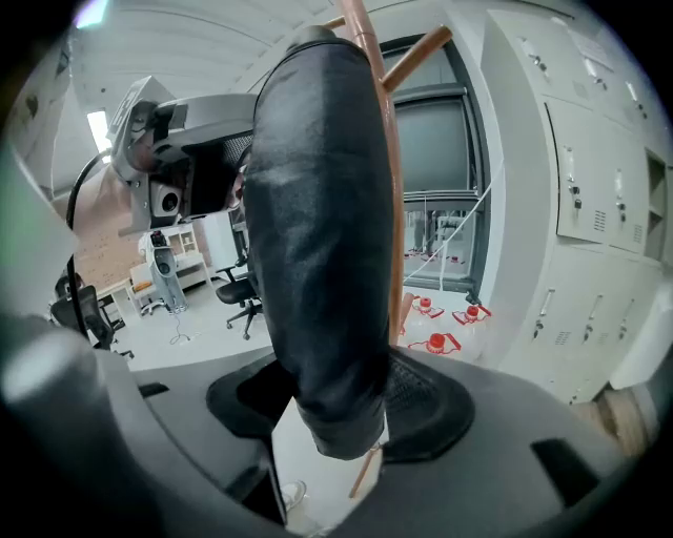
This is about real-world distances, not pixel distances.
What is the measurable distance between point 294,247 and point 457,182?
1511mm

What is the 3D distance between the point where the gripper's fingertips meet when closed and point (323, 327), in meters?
0.045

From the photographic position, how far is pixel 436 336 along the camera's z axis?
1.919 feet

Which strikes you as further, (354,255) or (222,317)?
(222,317)

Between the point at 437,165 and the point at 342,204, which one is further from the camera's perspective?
the point at 437,165

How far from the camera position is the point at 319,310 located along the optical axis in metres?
0.067

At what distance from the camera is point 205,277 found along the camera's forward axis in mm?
3036

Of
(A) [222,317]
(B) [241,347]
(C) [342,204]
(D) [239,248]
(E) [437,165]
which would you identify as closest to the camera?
(C) [342,204]

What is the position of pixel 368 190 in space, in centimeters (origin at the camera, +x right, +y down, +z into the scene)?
(1.3, -3.2, 6.3)

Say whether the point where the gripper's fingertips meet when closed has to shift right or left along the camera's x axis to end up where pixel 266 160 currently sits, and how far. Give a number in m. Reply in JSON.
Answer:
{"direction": "left", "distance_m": 0.025}

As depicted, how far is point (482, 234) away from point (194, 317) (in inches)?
130.86

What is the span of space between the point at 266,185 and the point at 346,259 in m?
0.048

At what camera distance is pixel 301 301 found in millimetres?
67

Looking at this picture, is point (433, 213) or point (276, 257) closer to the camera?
point (276, 257)

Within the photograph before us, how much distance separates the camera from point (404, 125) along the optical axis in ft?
3.181

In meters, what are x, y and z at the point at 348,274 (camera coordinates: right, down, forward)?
(0.004, 0.003, 0.066)

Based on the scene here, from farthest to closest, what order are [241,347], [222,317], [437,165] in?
1. [222,317]
2. [241,347]
3. [437,165]

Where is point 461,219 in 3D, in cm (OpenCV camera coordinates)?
(110.2, -43.7, 119.0)

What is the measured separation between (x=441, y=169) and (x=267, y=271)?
150.0 cm

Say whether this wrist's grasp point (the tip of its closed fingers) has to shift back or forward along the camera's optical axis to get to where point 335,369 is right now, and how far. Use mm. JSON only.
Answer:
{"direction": "back", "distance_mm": 32}

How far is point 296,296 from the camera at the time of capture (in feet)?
0.219

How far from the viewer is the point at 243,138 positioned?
93 millimetres

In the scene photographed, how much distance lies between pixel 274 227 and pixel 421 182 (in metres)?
1.473

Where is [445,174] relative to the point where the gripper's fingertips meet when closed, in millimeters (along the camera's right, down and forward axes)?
(862, -798, 920)

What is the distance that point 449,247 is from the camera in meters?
1.497

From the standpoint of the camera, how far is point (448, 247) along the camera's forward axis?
1.507 metres

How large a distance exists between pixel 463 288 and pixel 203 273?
4.533 meters
